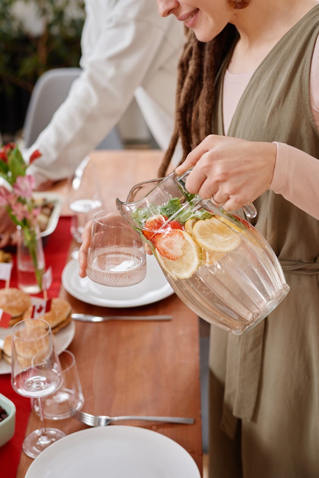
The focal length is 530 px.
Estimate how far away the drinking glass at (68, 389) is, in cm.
106.0
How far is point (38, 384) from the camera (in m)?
0.984
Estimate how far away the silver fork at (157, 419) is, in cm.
103.5
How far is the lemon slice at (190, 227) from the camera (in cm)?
76.9
